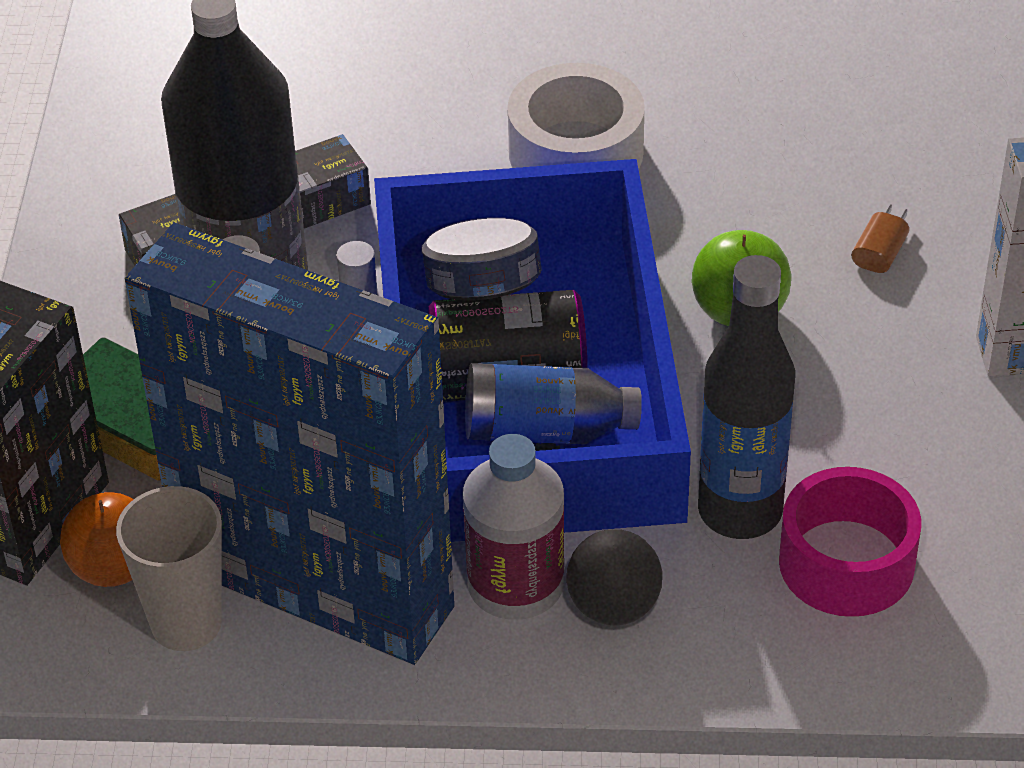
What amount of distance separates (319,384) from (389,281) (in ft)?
1.051

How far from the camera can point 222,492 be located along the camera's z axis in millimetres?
1673

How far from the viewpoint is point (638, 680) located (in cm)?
169.3

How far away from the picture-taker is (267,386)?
5.140 ft

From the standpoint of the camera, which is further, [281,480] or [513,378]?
[513,378]

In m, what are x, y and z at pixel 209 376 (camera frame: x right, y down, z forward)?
(-0.189, -0.005, 1.589)

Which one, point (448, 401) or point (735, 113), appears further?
point (735, 113)

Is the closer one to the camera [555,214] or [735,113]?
[555,214]

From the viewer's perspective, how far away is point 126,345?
6.282ft

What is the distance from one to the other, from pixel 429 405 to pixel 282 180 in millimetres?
283

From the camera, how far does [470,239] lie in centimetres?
185.2

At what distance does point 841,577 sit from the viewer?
169.7 cm

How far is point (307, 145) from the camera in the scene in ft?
6.780

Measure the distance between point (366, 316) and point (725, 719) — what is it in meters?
0.372

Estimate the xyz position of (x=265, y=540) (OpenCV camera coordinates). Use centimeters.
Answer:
(-16.3, 10.4, 168.7)

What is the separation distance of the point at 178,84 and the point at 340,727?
44.7 cm

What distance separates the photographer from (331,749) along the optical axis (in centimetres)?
247.0
